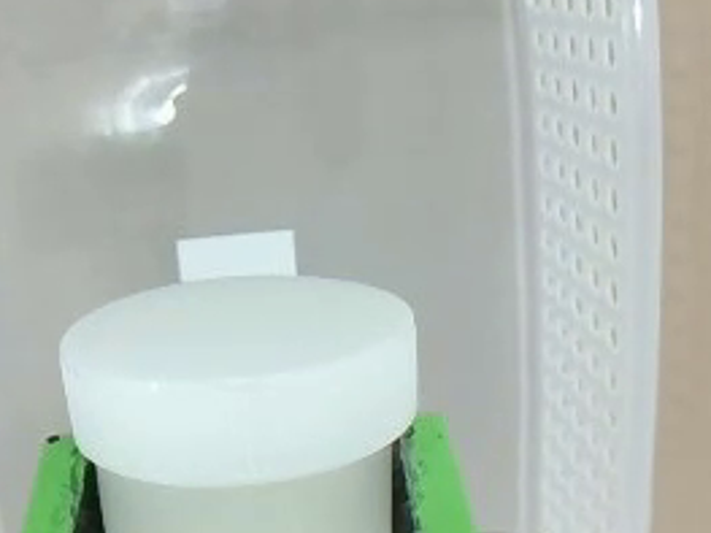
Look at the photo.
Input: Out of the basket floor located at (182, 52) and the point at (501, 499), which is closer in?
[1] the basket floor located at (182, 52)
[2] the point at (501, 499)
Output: 1
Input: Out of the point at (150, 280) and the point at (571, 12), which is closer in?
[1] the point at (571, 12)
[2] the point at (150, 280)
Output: 1
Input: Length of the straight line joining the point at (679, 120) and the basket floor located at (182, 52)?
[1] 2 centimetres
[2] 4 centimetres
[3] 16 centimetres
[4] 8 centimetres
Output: 3
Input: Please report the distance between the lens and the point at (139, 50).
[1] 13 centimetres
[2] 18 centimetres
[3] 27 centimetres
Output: 3
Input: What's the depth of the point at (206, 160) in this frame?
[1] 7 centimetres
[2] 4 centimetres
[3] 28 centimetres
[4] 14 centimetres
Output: 3
